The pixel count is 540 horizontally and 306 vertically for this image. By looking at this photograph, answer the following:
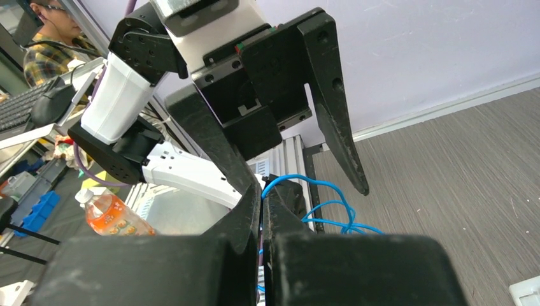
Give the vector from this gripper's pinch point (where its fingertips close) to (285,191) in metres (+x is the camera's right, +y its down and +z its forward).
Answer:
(0.034, 0.038, 0.295)

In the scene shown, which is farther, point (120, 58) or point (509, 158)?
point (509, 158)

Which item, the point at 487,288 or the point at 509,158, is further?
the point at 509,158

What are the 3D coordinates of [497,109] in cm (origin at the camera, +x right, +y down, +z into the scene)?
(47.1, -9.6, 55.5)

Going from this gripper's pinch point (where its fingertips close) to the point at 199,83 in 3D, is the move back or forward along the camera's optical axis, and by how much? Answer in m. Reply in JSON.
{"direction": "forward", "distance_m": 0.021}

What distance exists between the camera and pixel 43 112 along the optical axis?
18.60 inches

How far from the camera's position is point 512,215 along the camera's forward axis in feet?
1.344

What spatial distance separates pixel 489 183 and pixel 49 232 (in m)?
3.273

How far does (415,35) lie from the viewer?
1.904 ft

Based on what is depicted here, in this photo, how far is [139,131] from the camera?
1.484 ft

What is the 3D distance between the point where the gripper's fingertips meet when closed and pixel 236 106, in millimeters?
72

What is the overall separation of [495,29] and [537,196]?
37.1 cm

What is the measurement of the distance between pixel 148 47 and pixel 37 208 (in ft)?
10.984

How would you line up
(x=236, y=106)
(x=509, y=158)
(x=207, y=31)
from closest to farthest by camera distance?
(x=207, y=31), (x=236, y=106), (x=509, y=158)

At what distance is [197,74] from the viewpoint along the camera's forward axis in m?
0.170

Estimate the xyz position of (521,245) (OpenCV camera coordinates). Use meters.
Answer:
(0.355, 0.123, 0.380)

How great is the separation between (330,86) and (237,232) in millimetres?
130

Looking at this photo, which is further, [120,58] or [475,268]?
[475,268]

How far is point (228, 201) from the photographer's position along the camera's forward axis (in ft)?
1.463

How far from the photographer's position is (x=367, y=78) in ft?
2.123

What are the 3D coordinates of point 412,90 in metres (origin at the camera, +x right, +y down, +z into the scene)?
(0.355, -0.161, 0.667)

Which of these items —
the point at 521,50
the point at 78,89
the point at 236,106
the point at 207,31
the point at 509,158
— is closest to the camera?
the point at 207,31

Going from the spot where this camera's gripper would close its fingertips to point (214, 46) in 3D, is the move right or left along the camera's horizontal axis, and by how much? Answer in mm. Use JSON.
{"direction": "left", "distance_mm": 29}

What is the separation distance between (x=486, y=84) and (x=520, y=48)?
89mm

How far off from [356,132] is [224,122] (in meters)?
0.594

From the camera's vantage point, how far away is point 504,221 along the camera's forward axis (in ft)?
1.340

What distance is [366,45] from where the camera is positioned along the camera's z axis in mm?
596
